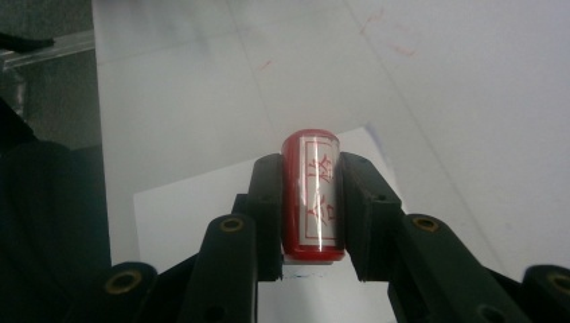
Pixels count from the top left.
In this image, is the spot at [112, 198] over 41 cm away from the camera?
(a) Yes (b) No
b
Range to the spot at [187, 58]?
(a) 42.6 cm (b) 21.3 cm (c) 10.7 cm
b
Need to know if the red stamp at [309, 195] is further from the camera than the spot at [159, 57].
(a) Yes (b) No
b
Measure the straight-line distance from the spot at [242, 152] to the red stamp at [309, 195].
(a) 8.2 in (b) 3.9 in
b
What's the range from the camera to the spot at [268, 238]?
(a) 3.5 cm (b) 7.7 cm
b
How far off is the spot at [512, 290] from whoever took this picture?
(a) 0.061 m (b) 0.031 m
a
